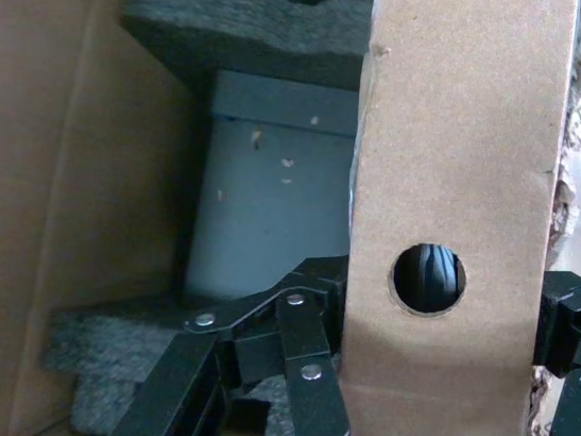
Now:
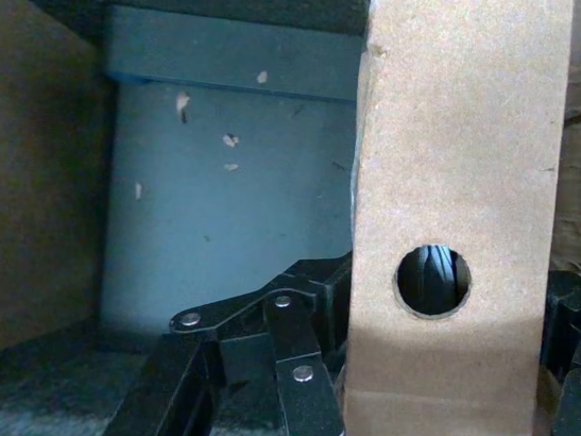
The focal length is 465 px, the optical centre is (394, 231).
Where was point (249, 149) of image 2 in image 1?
[300, 169]
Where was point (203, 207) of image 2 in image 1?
[265, 209]
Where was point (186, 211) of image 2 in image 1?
[253, 210]
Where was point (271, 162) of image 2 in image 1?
[315, 180]
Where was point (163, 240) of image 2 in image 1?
[235, 230]
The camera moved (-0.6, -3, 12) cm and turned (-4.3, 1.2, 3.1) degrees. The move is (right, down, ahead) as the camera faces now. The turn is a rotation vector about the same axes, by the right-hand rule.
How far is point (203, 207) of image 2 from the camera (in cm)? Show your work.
Match in image 1: (265, 209)
Lens distortion: small
Without the rotation = (265, 209) rotated by (4.3, -1.2, -3.1) degrees = (252, 181)
Disparity in x = 252 - 203 = 49 px
Pixels from centre = 252 - 394 = -142 px
Depth = (focal length × move right - pixels from centre × move ahead) / disparity = (465 × (-0.6) - (-142) × 12) / 49 = (-279 - (-1704)) / 49 = 1425 / 49 = 29.1 cm
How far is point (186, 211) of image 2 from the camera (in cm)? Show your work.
Match in image 1: (253, 210)
Lens distortion: small
Without the rotation = (253, 210) rotated by (4.3, -1.2, -3.1) degrees = (240, 183)
Disparity in x = 240 - 186 = 54 px
Pixels from centre = 240 - 394 = -154 px
Depth = (focal length × move right - pixels from centre × move ahead) / disparity = (465 × (-0.6) - (-154) × 12) / 54 = (-279 - (-1848)) / 54 = 1569 / 54 = 29.1 cm
